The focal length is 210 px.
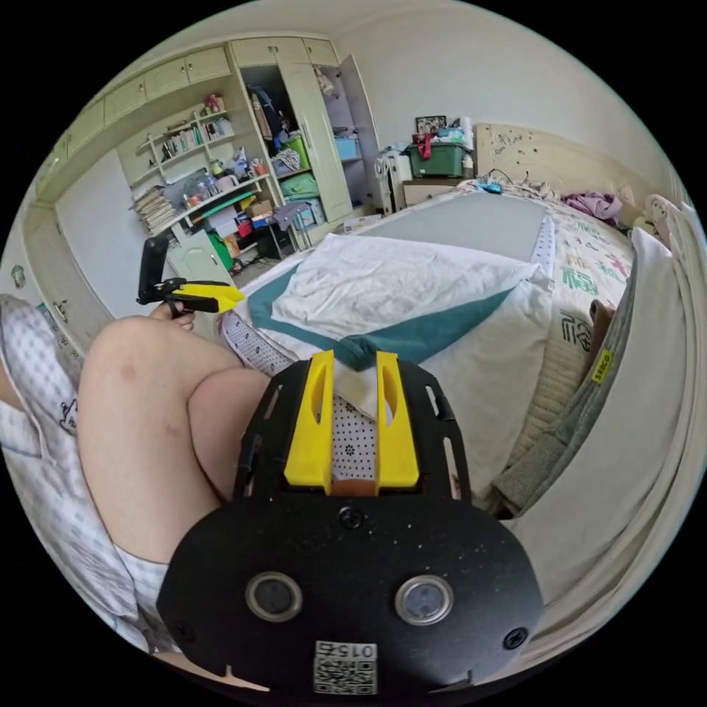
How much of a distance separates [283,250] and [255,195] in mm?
664

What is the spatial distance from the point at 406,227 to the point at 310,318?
450mm

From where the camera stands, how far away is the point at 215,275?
1.543 m

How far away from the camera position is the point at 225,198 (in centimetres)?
127.1

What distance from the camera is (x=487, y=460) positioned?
13.9 centimetres

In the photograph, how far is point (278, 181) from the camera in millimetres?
1506

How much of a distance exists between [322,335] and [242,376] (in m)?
0.106

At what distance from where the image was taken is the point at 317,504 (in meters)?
0.049

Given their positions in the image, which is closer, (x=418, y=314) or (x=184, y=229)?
(x=418, y=314)

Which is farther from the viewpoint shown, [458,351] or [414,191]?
[414,191]

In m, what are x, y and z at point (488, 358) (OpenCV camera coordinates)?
(0.146, 0.001, 0.197)

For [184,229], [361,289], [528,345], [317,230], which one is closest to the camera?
[528,345]

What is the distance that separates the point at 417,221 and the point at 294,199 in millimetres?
1790

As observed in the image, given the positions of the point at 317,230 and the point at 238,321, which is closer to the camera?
the point at 238,321

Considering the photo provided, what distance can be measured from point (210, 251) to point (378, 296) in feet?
6.158

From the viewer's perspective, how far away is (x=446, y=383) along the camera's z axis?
190mm

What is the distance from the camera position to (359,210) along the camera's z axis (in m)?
2.181

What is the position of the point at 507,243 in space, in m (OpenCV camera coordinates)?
(0.364, -0.265, 0.364)

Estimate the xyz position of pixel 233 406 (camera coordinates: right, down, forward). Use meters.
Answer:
(-0.118, 0.049, 0.185)

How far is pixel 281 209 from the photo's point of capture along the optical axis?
1306mm

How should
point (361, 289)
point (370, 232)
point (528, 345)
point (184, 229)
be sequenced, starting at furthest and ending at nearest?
point (184, 229)
point (370, 232)
point (361, 289)
point (528, 345)

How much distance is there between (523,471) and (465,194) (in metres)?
1.309

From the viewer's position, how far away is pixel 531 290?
24.9 cm
